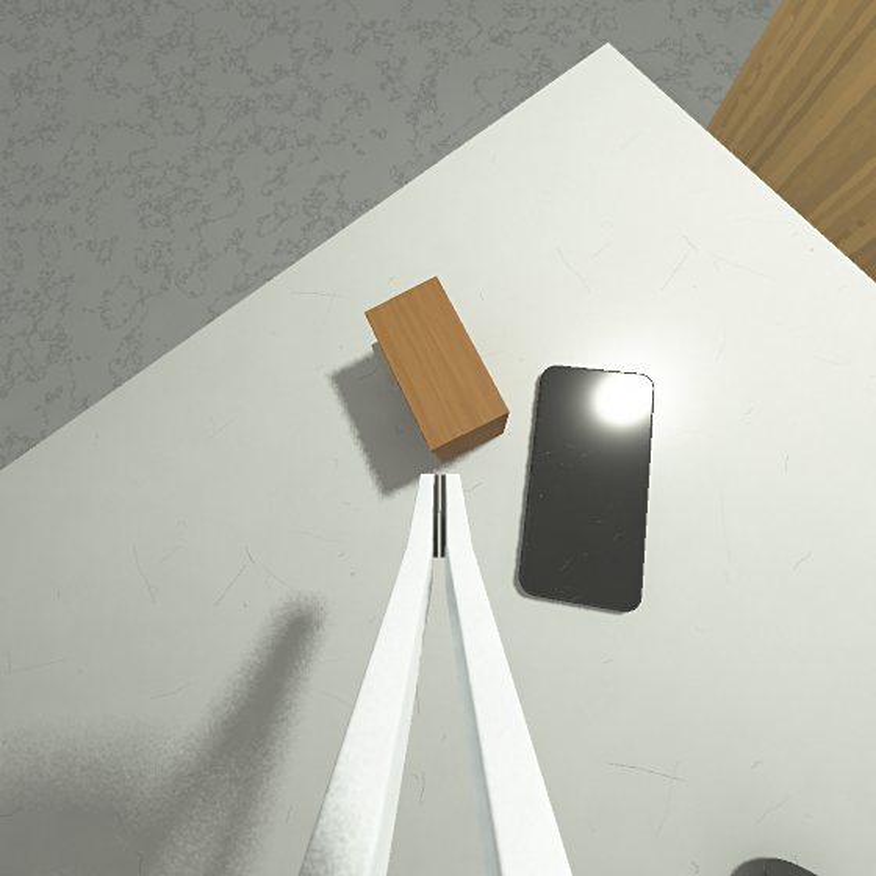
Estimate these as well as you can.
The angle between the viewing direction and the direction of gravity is 12°.
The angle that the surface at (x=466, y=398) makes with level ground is 0°.
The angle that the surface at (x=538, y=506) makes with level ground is 1°.
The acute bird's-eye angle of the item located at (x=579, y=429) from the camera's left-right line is 82°.
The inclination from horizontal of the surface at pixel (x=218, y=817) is 0°.
